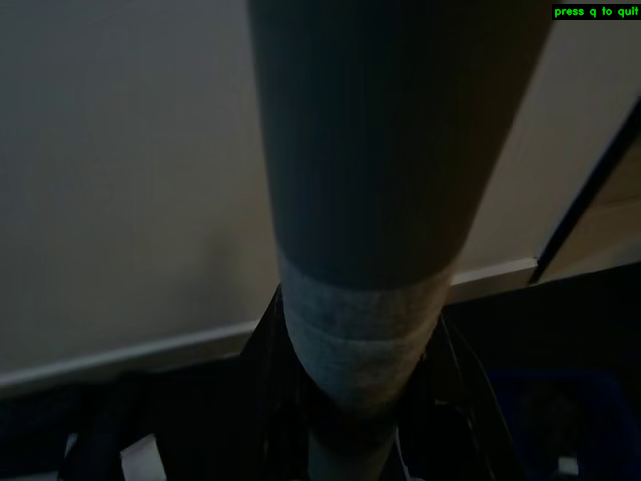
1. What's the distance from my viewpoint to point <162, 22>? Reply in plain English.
That's 0.32 metres.
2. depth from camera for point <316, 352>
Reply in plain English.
Approximately 0.06 metres.
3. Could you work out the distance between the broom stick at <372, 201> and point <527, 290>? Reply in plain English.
Around 0.87 metres, point to point.
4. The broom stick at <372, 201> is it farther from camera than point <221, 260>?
No
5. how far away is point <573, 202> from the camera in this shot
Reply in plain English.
The camera is 0.66 metres from point <573, 202>.
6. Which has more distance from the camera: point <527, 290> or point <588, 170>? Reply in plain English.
Point <527, 290> is the more distant one.
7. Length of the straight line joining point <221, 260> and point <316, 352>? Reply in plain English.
Around 0.49 metres.
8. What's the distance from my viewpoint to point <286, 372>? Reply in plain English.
About 0.07 metres from the camera.
